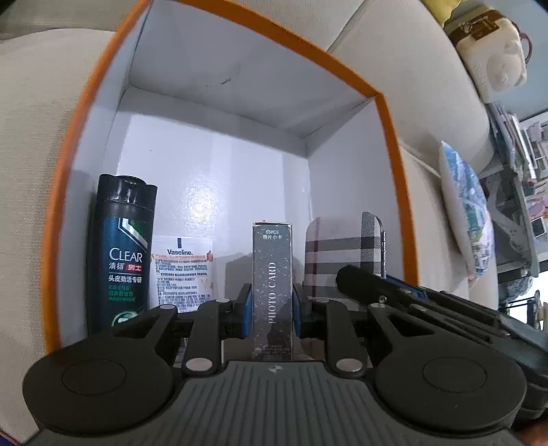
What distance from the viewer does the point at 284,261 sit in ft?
0.456

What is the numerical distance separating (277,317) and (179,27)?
20.8 cm

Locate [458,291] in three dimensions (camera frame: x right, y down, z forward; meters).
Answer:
(0.468, 0.166, 0.523)

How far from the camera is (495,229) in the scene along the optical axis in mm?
1020

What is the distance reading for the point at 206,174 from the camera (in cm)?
21.5

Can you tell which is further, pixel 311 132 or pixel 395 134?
pixel 311 132

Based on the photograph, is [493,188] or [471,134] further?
[493,188]

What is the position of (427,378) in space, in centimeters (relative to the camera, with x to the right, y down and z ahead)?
(3.8, 3.8, 4.8)

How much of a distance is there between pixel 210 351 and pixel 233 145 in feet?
0.684

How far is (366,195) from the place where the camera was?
22.6cm

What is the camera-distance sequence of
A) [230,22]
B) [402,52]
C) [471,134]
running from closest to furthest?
[230,22], [402,52], [471,134]

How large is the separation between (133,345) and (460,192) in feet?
2.099

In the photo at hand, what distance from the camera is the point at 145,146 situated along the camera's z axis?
0.186 metres

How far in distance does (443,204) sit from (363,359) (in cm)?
66.2

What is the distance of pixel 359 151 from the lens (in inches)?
9.24

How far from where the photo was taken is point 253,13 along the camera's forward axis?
0.427 feet

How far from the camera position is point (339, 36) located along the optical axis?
0.316 m

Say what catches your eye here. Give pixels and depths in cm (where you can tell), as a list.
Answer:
- dark CLEAR shampoo bottle (120,254)
- white plush toy (493,55)
- white Vaseline packet (183,271): 18.5 cm
- blue-white printed pillow (466,213): 46.9 cm
- dark speckled photo card box (272,271): 13.6 cm
- orange-rimmed box (387,113): 20.9 cm
